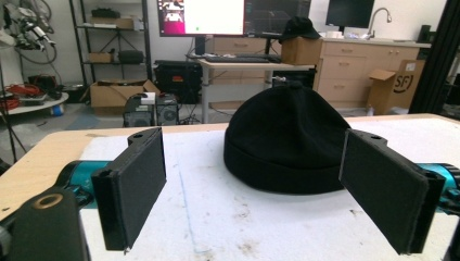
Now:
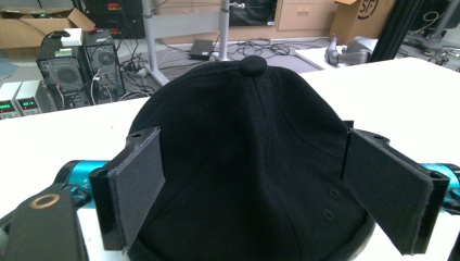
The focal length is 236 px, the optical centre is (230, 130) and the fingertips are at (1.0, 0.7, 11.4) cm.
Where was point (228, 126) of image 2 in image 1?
[284, 110]
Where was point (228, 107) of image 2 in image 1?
[284, 102]
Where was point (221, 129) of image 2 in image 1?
[280, 112]
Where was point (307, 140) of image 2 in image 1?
[324, 127]
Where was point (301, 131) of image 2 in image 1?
[321, 122]
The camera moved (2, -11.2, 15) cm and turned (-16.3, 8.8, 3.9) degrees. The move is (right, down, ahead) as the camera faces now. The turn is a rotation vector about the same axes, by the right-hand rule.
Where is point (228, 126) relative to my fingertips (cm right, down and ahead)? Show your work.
Same point in image 1: (284, 110)
Lens distortion: small
Corrected for the turn = (284, 110) rotated by (16.3, -8.8, -3.9) degrees = (245, 37)
Shift in y = 37 - 126 = -89 px
Pixels from centre = 37 - 130 = -93 px
Depth = (focal length * move down - pixels from centre * move ahead) / shift = (236 * (-11.2) - (-93) * 15) / (-89) = (-2643.2 - (-1395)) / (-89) = -1248.2 / (-89) = 14.0 cm
Right of the camera = (x - centre x) * depth / focal length = (228 - 230) * 14.0 / 236 = -0.1 cm
Down from the camera = (y - centre y) * depth / focal length = (126 - 130) * 14.0 / 236 = -0.2 cm
Offset = (right, down, depth) - fingertips = (-0.1, -0.2, 14.0) - (1.0, 0.7, 11.4) = (-1.1, -0.9, 2.6) cm
If I closed now, would that point be between the fingertips? no
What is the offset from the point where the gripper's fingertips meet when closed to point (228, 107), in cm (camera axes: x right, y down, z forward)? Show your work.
Same point in image 1: (284, 102)
Lens distortion: small
Corrected for the turn = (284, 102) rotated by (16.3, -8.8, -3.9) degrees = (245, 28)
Shift in y = 28 - 107 = -79 px
Pixels from centre = 28 - 130 = -102 px
Depth = (focal length * move down - pixels from centre * move ahead) / shift = (236 * (-11.2) - (-102) * 15) / (-79) = (-2643.2 - (-1530)) / (-79) = -1113.2 / (-79) = 14.1 cm
Right of the camera = (x - centre x) * depth / focal length = (228 - 230) * 14.1 / 236 = -0.1 cm
Down from the camera = (y - centre y) * depth / focal length = (107 - 130) * 14.1 / 236 = -1.4 cm
Offset = (right, down, depth) - fingertips = (-0.1, -1.4, 14.1) - (1.0, 0.7, 11.4) = (-1.1, -2.1, 2.7) cm
If I closed now, would that point be between the fingertips? no
